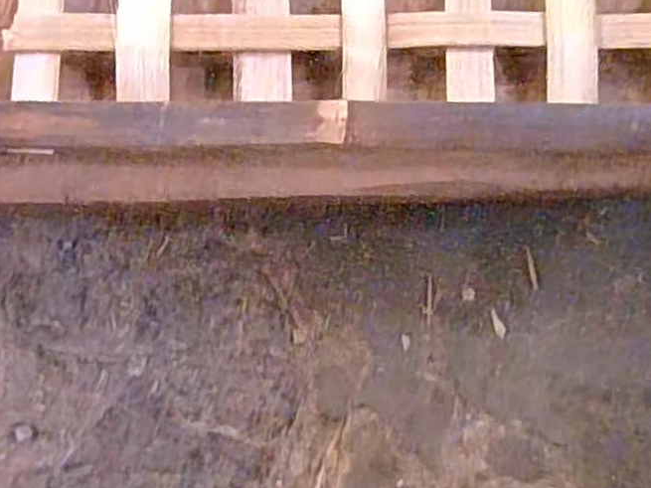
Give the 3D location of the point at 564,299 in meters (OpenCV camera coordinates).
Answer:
(0.135, 0.030, 0.422)

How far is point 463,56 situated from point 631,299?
0.577ft

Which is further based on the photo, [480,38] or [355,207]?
[355,207]

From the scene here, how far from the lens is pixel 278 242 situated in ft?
1.37

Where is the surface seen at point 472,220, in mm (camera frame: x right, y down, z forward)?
(84, -15, 418)

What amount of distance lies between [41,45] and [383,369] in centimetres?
24.8

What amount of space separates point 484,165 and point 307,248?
112mm

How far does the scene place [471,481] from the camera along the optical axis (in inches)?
16.63

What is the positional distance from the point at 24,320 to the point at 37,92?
0.14 meters

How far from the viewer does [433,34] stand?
1.170 ft

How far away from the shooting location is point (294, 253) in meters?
0.42

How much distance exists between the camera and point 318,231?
41.8 cm

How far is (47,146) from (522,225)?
25.7 centimetres

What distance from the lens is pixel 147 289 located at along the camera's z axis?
0.42 m

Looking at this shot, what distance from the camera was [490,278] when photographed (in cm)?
42.1

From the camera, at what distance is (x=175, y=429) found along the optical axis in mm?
418

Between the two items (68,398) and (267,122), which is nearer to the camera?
(267,122)

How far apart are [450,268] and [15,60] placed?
25.4 centimetres

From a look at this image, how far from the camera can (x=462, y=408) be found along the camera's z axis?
0.42m

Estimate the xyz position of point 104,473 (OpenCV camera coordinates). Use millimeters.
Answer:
(-119, 122, 420)
